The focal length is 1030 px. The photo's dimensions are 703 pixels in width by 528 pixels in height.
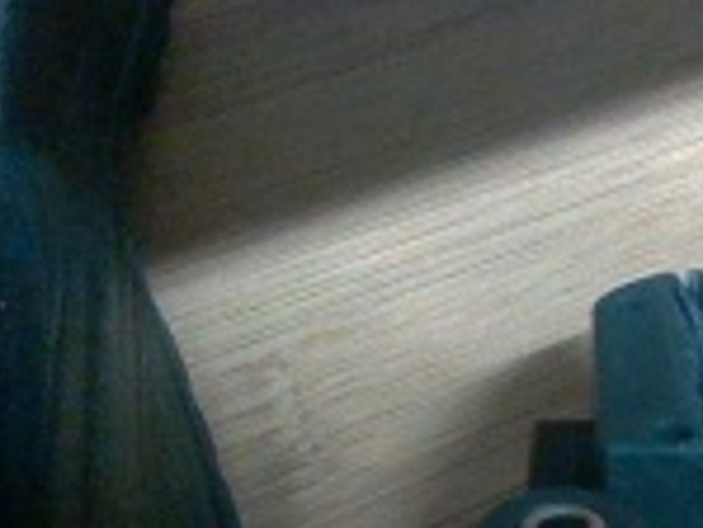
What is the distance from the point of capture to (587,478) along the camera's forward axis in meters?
0.078

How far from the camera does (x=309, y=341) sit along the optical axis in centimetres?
12.6

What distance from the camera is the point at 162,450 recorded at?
0.096 m

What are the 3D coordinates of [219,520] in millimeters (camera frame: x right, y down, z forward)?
(-13, 27, 111)

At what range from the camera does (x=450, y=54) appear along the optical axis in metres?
0.151

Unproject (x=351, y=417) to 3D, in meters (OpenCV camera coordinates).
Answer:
(0.000, 0.018, 0.119)

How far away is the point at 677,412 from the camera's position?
75mm

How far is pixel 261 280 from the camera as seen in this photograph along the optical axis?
0.436ft

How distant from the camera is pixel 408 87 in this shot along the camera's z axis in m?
0.148

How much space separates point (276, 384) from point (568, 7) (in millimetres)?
72

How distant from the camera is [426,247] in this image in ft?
0.431

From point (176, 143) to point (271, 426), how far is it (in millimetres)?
47

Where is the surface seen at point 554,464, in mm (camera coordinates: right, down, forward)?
(16, 16, 81)

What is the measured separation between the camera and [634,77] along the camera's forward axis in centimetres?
14.2
